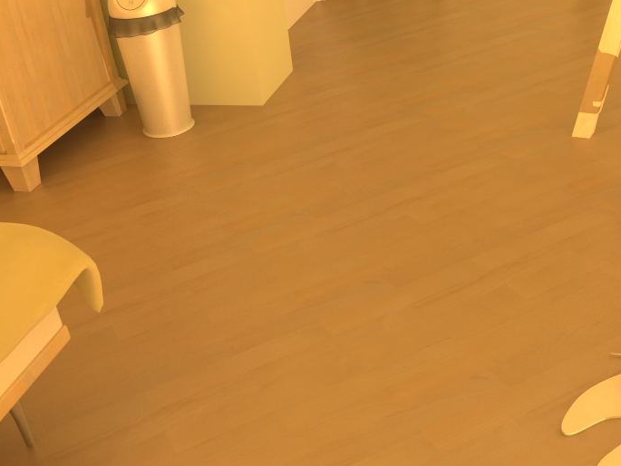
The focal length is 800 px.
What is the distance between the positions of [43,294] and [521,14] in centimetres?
262

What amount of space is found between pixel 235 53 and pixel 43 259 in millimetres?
1588

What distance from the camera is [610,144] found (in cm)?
229

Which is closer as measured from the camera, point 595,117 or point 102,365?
point 102,365

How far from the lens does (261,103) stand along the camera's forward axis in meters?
2.84

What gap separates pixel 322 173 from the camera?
2.34 meters

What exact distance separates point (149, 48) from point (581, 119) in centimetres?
133

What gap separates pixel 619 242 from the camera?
6.16 feet

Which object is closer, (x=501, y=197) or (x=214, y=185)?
(x=501, y=197)

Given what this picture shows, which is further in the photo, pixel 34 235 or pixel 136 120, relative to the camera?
pixel 136 120

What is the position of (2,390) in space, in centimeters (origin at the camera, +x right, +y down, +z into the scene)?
(-52, 26, 133)

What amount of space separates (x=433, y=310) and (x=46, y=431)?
83cm

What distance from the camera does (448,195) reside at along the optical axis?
2151mm

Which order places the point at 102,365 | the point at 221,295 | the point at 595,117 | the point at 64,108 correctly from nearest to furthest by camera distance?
1. the point at 102,365
2. the point at 221,295
3. the point at 595,117
4. the point at 64,108

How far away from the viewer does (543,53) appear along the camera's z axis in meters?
2.96

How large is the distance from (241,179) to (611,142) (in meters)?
1.06

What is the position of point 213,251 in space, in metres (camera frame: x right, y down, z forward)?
(-0.25, 0.05, 2.04)

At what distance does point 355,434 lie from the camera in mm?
1453

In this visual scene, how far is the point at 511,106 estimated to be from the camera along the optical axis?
259 cm

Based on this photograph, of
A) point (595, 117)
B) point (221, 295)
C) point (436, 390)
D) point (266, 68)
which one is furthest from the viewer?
point (266, 68)

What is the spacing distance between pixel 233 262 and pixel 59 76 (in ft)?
3.44

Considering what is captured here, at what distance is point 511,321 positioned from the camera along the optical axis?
168 cm

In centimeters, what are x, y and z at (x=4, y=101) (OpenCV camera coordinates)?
(-90, -39, 232)
